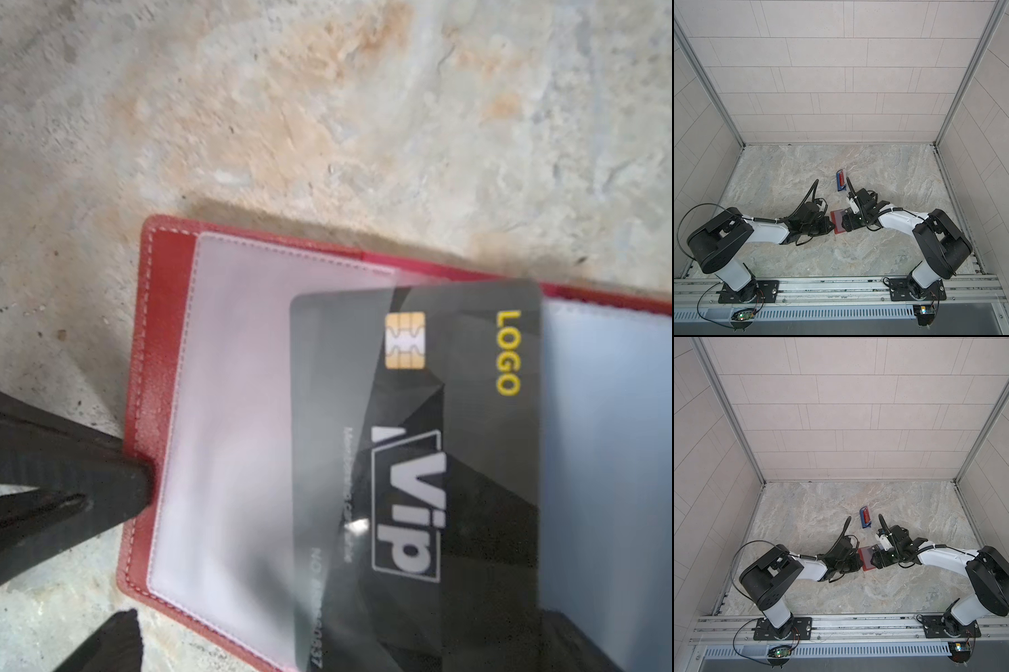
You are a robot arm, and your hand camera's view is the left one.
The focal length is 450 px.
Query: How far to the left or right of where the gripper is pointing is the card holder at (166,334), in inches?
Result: Left 1.7 in.
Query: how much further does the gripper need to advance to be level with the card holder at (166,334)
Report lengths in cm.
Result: 5.2 cm.
